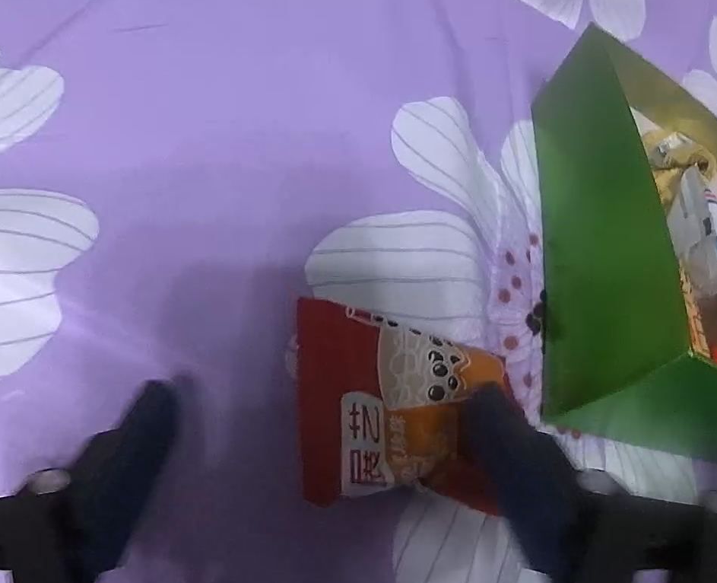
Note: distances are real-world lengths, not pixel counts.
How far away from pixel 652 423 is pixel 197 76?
22.6 centimetres

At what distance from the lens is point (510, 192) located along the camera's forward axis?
21.1 centimetres

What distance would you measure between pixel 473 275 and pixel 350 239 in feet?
0.156

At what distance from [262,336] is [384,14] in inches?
7.99

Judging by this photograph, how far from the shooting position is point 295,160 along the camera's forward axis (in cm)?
17.0

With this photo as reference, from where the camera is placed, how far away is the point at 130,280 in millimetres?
126

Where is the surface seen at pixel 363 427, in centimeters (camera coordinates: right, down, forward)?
(0.1, 3.5, 11.9)

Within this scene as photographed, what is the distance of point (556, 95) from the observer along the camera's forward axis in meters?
0.228

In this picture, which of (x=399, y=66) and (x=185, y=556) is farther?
(x=399, y=66)

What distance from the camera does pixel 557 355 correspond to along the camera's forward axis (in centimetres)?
16.6

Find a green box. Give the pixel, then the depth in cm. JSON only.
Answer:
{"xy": [594, 290], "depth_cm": 15.6}

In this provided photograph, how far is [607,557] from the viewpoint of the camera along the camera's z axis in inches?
2.20

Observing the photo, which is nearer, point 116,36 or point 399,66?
point 116,36

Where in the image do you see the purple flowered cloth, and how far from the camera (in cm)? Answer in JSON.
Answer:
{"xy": [214, 122], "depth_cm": 16.4}

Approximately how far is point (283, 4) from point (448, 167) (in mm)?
129

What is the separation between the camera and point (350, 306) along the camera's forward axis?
15.1 cm

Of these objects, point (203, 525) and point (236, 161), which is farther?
point (236, 161)

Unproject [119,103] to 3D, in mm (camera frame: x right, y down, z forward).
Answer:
(-91, -72, 152)

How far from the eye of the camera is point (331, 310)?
0.453ft
